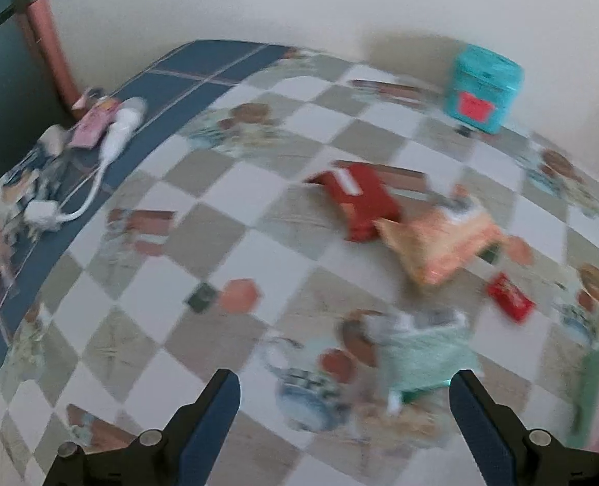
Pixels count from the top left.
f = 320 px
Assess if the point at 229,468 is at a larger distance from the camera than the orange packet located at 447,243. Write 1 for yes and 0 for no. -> 0
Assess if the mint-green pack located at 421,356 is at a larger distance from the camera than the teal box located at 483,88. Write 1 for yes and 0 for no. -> 0
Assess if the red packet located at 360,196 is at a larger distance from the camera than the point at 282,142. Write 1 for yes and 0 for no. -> 0
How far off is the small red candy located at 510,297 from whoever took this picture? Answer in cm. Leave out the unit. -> 20
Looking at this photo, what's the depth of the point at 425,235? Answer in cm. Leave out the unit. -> 21
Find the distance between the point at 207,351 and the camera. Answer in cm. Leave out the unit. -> 21
